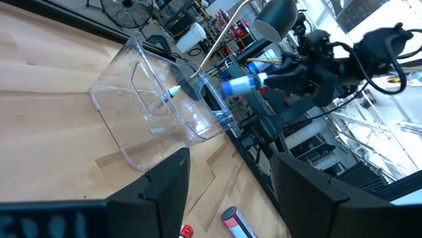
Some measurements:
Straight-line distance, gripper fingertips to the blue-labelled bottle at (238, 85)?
That's about 33.1 cm.
